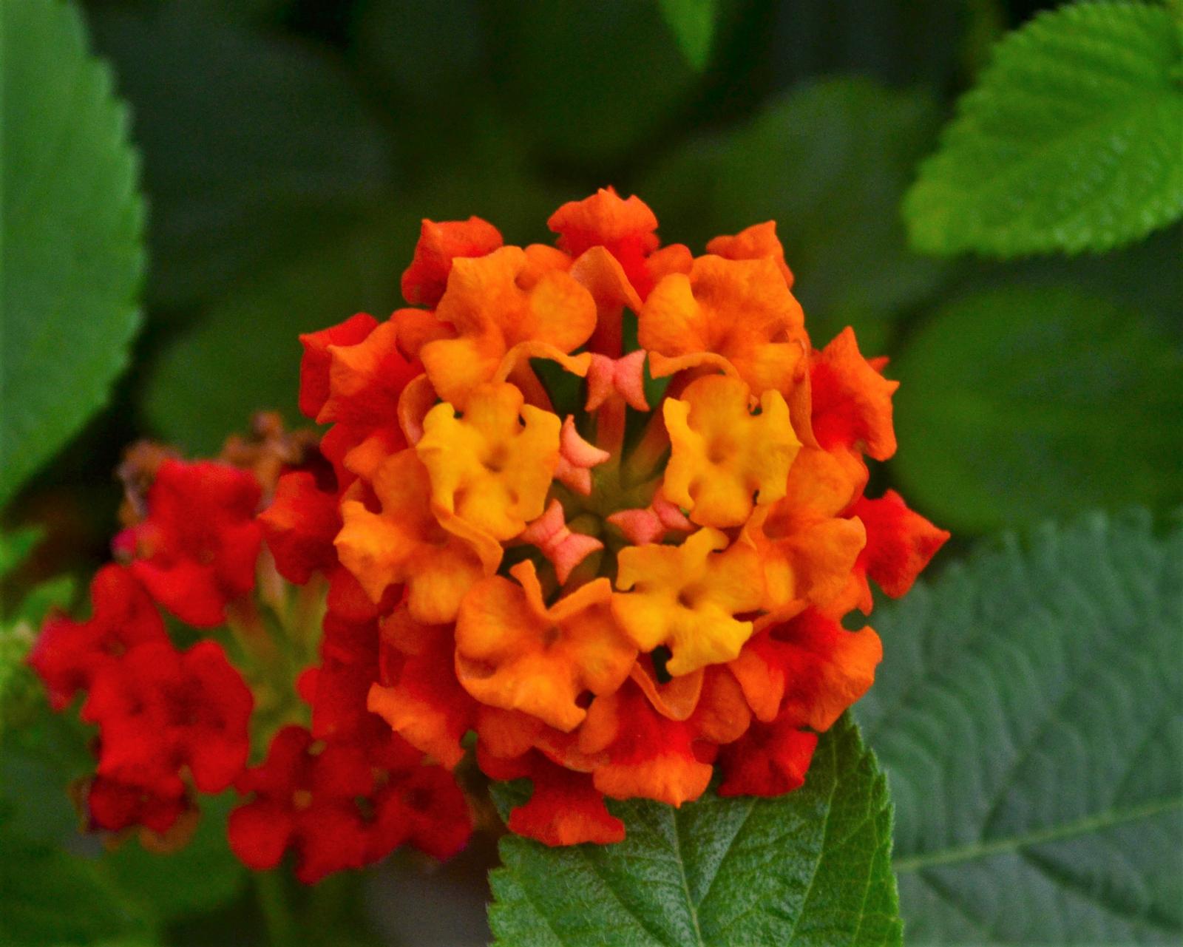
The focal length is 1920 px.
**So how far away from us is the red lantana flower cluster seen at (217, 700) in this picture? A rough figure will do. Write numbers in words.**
eleven centimetres

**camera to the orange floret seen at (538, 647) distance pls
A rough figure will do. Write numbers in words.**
nine centimetres

